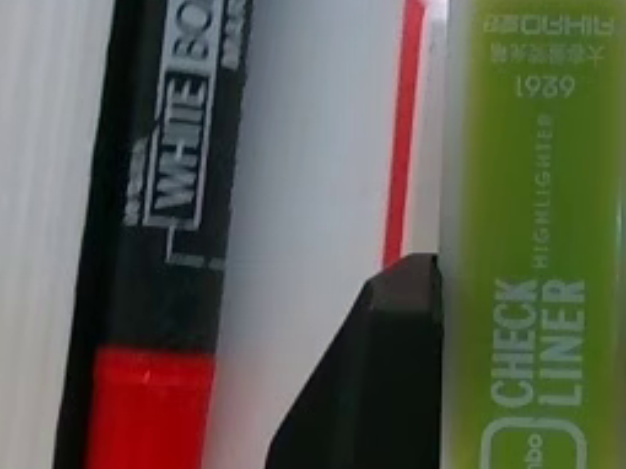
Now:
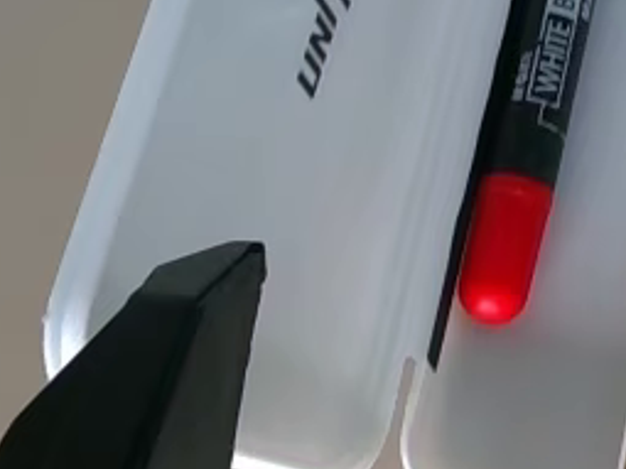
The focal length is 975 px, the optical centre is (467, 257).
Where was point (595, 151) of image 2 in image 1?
[275, 272]
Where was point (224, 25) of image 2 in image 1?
out of view
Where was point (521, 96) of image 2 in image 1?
[136, 218]
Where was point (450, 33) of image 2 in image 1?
[12, 121]
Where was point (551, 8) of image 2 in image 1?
[169, 61]
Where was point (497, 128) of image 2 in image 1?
[107, 268]
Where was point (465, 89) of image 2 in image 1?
[53, 208]
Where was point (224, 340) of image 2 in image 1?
on the gripper
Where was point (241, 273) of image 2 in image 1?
on the gripper
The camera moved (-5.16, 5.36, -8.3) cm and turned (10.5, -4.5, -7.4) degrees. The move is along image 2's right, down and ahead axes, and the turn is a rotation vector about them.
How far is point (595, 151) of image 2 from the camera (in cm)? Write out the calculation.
In image 1: (275, 272)
Lens distortion: small
With the camera's turn undone = (275, 272) rotated by (-10.5, 4.5, 7.4) degrees = (339, 431)
Disparity in y = 431 - 151 = 280 px
Pixels from centre = 431 - 257 = 174 px
Depth = (focal length · move down - pixels from centre · move ahead) / disparity = (975 · 5.36 - 174 · (-8.3)) / 280 = (5226 - (-1444.2)) / 280 = 6670.2 / 280 = 23.8 cm
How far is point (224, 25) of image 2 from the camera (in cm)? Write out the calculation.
In image 1: out of view, so can't triangulate
Estimated depth ≈ 17.6 cm
